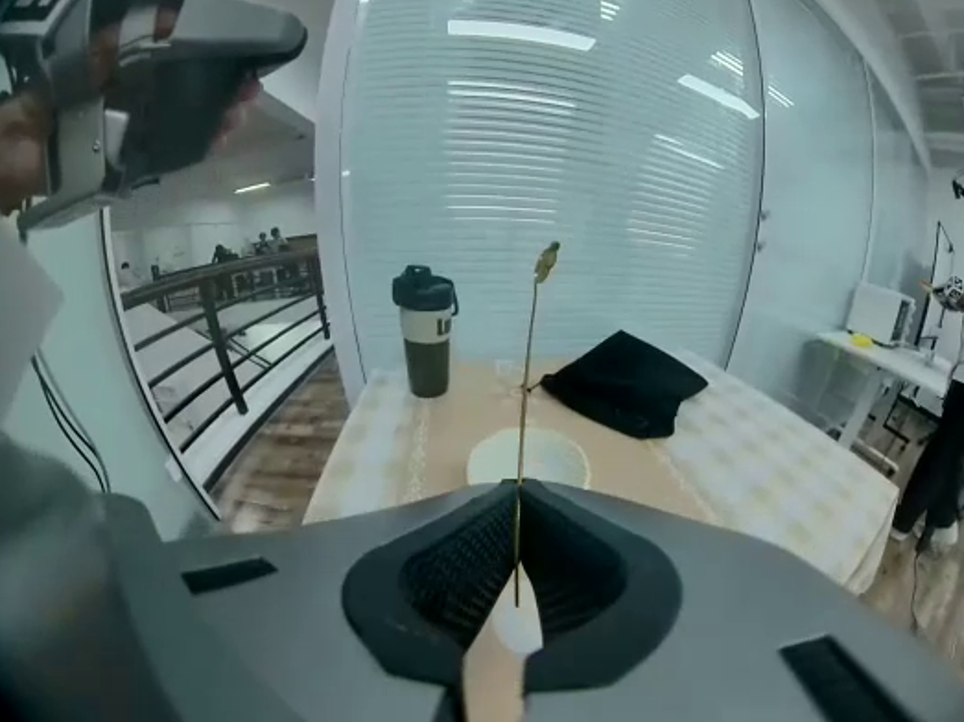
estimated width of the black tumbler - 7.6 centimetres.
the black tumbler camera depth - 37.8 centimetres.
